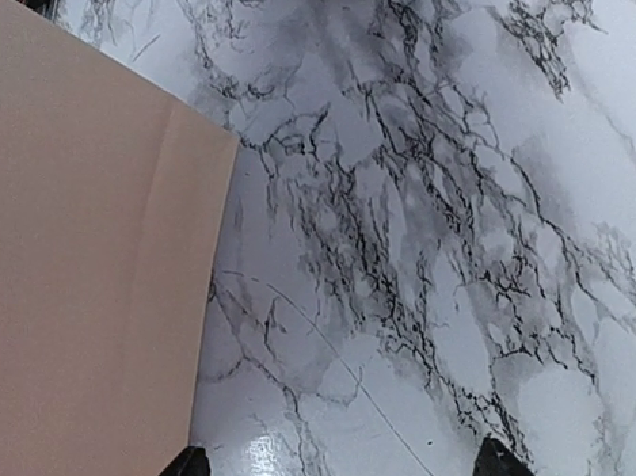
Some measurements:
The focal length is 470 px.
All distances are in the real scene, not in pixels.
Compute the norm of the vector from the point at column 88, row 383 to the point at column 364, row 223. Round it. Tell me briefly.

~16 centimeters

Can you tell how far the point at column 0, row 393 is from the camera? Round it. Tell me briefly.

About 13 centimeters.

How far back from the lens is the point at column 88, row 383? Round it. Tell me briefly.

About 17 centimeters from the camera.

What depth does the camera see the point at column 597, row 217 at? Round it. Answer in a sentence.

The camera is 21 centimeters from the point at column 597, row 217.

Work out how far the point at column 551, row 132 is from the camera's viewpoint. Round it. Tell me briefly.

It's 22 centimeters away.

